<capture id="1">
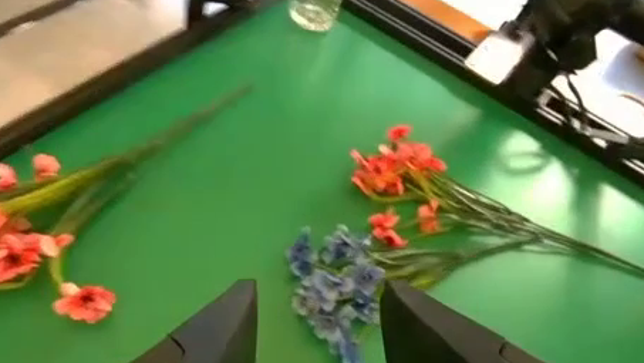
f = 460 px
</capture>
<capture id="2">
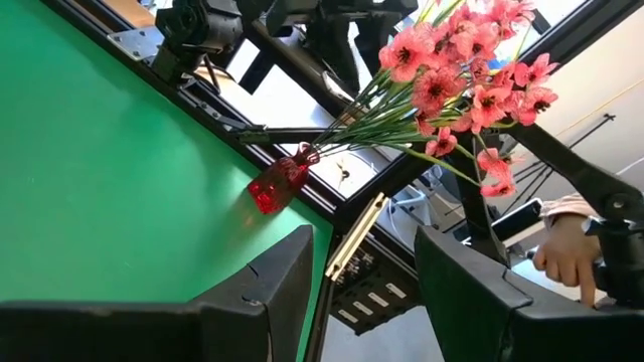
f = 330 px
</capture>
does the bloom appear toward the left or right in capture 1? left
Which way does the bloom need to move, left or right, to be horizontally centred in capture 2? left
